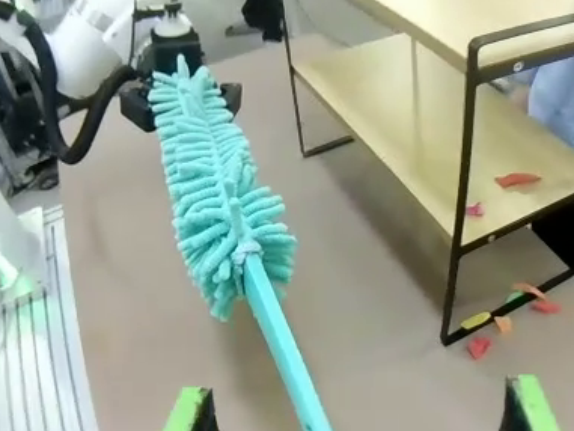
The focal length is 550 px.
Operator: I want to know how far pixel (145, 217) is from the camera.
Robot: 31.9 inches
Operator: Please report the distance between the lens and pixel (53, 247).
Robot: 39.3 inches
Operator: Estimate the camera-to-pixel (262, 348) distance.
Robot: 24.2 inches
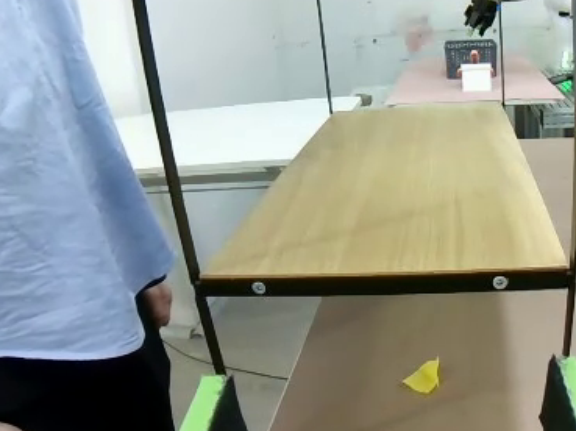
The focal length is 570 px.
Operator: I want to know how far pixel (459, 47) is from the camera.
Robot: 80.3 inches
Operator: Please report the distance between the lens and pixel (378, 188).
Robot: 15.6 inches
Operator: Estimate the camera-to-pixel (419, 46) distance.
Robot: 134.4 inches
